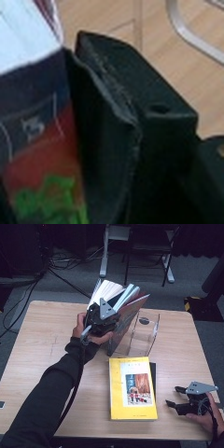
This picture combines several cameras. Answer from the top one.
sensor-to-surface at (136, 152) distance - 8.4cm
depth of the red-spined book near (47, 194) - 8.9cm
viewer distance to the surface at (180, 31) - 31.2cm
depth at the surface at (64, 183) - 8.9cm
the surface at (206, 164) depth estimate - 7.9cm
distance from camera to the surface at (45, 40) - 8.0cm
